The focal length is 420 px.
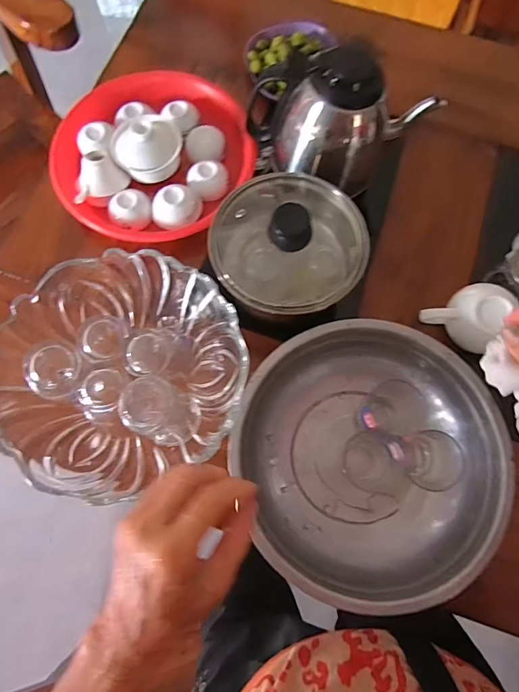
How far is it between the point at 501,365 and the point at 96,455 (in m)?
0.366

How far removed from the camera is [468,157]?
0.577 m

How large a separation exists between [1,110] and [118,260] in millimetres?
895

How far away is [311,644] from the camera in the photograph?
370mm

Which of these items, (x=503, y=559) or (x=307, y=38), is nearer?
(x=503, y=559)

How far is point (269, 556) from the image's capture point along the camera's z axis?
1.208 feet

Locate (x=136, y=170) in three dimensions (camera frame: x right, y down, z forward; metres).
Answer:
(-0.156, -0.222, 0.528)

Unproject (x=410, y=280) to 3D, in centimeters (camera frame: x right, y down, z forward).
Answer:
(19.3, -8.4, 53.5)

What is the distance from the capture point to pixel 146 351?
37.6cm

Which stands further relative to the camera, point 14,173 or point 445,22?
point 445,22

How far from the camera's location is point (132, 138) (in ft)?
1.650

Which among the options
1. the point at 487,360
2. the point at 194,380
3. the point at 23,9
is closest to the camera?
the point at 487,360

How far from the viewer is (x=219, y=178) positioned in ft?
1.760

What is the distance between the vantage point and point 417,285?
21.01 inches

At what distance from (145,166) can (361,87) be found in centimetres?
26.7

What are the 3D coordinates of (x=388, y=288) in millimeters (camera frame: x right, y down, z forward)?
(167, -74, 538)

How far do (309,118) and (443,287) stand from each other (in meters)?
0.261

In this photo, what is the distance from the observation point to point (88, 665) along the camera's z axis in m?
0.247

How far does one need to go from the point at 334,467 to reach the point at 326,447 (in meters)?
0.024

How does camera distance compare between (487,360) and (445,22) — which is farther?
(445,22)

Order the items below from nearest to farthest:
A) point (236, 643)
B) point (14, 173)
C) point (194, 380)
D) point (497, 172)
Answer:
point (194, 380), point (236, 643), point (497, 172), point (14, 173)

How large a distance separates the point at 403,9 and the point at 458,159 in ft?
3.714

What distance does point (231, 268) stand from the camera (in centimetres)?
48.3
